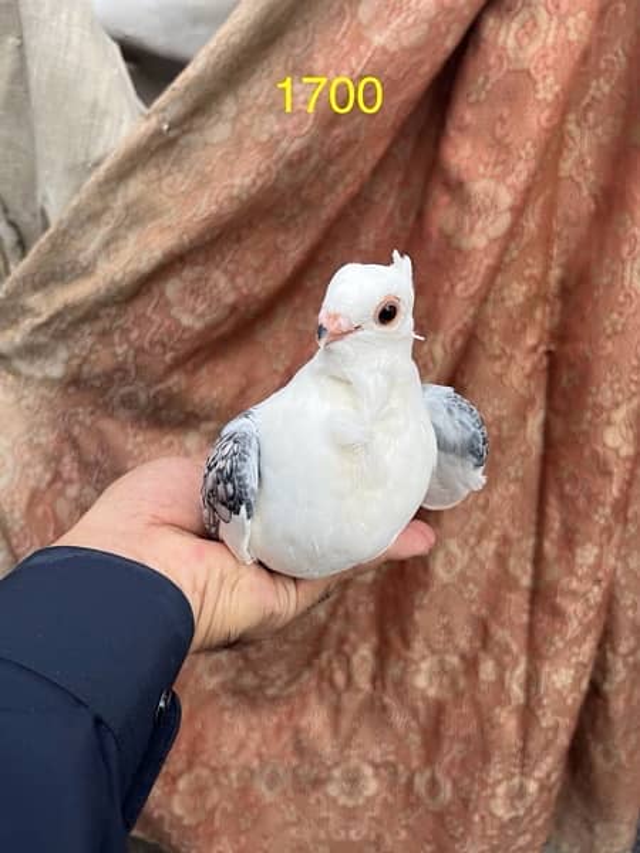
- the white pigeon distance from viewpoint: 0.545 meters
